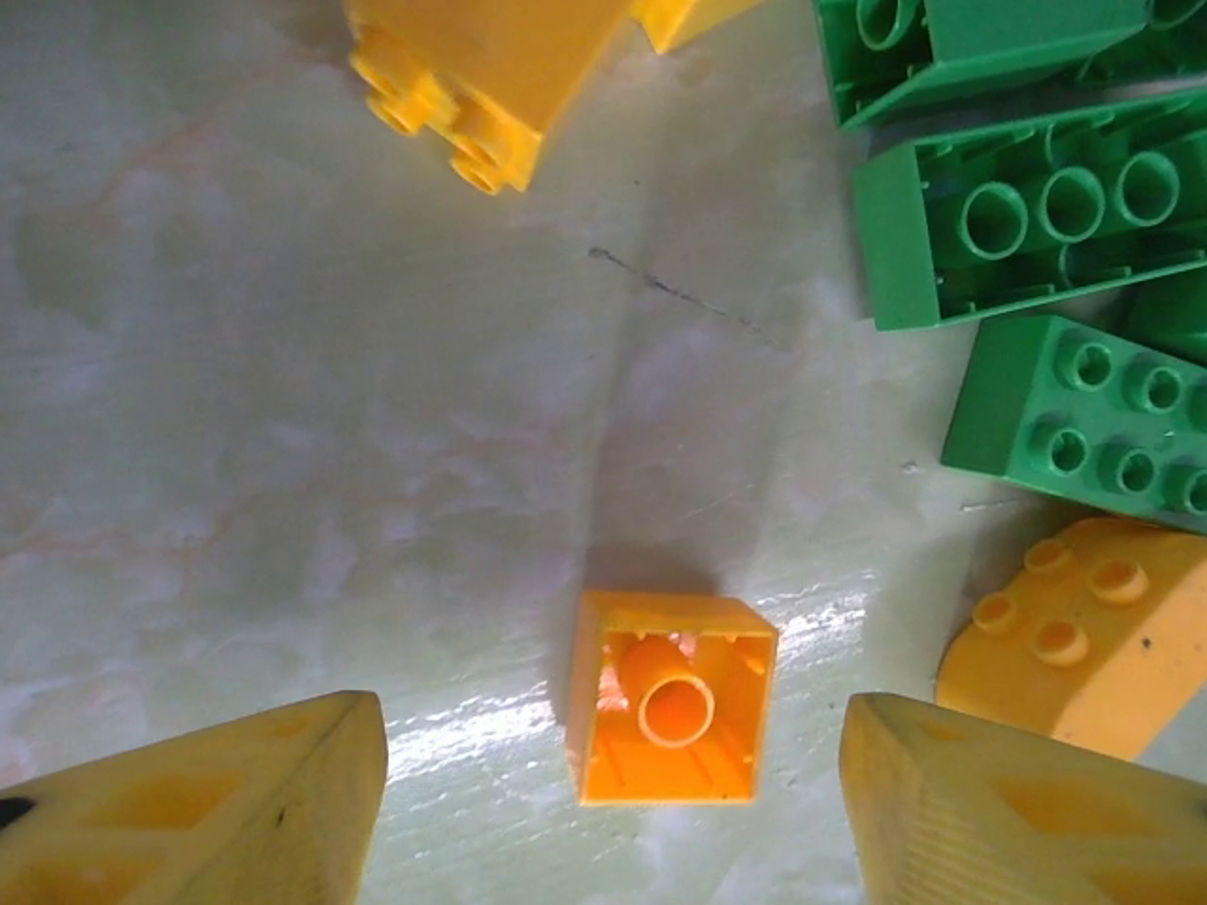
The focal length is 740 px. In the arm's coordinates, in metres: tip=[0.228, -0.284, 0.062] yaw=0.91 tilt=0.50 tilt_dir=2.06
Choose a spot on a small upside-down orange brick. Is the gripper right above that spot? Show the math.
Small upside-down orange brick: pixel (672, 698)
Going straight down, the gripper lands at: (558, 593)
Error right in the image: about 0.018 m
Error up in the image: about -0.016 m
Image right, in the arm's axes = (cos(yaw), sin(yaw)) = (cos(0.91), sin(0.91)) = (0.614, 0.790)
Image up, in the arm's axes = (-sin(yaw), cos(yaw)) = (-0.790, 0.614)
Move = error right * image right + error up * image up = 0.018 * (0.614, 0.790) + (-0.016) * (-0.790, 0.614) = (0.024, 0.004) m
Target = tip + move = (0.228, -0.284) + (0.024, 0.004) = (0.252, -0.280) m
Distance to move = sqrt(0.024^2 + 0.004^2) = 0.024 m
Lined up (within 0.02 m)? 0.024 >= 0.02, so no
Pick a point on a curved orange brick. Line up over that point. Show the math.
Curved orange brick: pixel (1085, 640)
Going straight down, the gripper lands at: (558, 593)
Error right in the image: about 0.092 m
Error up in the image: about -0.006 m
Image right, in the arm's axes = (cos(yaw), sin(yaw)) = (cos(0.91), sin(0.91)) = (0.614, 0.790)
Image up, in the arm's axes = (-sin(yaw), cos(yaw)) = (-0.790, 0.614)
Move = error right * image right + error up * image up = 0.092 * (0.614, 0.790) + (-0.006) * (-0.790, 0.614) = (0.061, 0.069) m
Target = tip + move = (0.228, -0.284) + (0.061, 0.069) = (0.289, -0.215) m
Distance to move = sqrt(0.061^2 + 0.069^2) = 0.092 m
Lined up before the move (within 0.02 m)? 0.092 >= 0.02, so no
